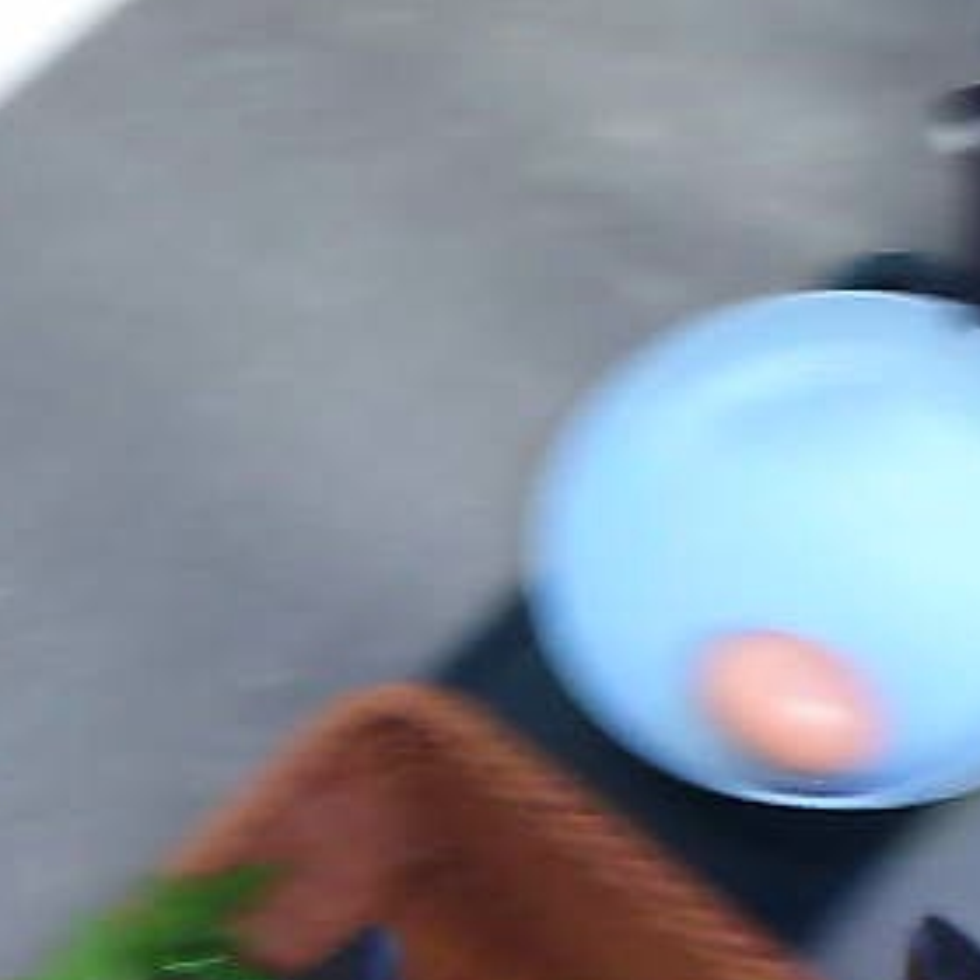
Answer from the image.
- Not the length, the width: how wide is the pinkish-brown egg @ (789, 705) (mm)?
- 41 mm
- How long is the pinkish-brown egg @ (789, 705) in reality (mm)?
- 65 mm
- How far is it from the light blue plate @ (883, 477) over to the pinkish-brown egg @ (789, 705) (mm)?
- 118 mm
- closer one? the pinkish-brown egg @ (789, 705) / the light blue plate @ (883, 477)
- The pinkish-brown egg
